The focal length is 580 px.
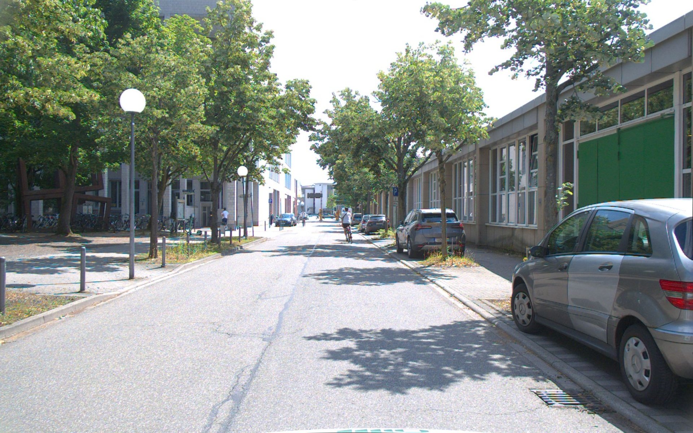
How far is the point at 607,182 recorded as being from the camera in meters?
14.6

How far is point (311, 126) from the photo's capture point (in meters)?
27.8

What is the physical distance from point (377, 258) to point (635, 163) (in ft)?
31.0

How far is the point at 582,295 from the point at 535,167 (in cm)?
1507

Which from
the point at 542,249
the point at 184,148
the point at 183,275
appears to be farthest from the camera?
the point at 184,148

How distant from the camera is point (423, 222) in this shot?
19623 mm

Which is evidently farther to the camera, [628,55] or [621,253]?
[628,55]

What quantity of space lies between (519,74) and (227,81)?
631 inches

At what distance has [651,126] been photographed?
1259cm

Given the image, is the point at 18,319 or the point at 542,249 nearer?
the point at 542,249

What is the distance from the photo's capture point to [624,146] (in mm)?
13701

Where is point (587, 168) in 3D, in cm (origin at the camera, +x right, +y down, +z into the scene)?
(633, -114, 1568)

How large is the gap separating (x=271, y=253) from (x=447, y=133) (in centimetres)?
944

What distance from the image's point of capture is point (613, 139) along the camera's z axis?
1426 centimetres

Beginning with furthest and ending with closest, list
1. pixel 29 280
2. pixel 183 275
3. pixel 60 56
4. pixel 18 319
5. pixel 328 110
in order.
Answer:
pixel 328 110 → pixel 183 275 → pixel 29 280 → pixel 60 56 → pixel 18 319

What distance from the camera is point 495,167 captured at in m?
25.1

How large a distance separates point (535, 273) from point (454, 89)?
10478 millimetres

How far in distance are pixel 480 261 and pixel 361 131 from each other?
8.92 meters

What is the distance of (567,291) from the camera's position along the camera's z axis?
6337 millimetres

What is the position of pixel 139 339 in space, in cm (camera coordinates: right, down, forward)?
(-263, 149, 720)

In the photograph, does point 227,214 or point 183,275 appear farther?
point 227,214

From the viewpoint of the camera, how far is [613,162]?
47.0ft

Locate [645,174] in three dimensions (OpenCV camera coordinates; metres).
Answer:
(6.44, -0.81, 12.78)
